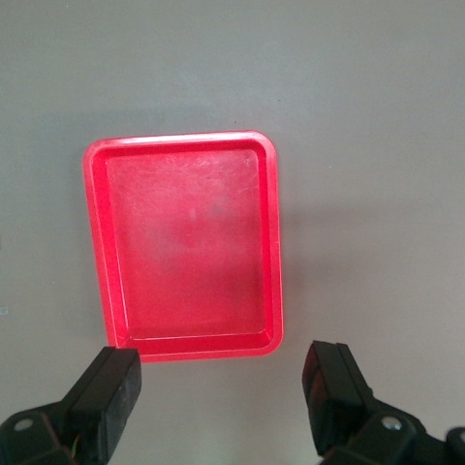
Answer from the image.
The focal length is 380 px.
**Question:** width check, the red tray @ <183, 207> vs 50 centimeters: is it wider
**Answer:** No

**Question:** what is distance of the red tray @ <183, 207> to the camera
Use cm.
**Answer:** From the lens, the red tray @ <183, 207> is about 55.2 centimeters away.

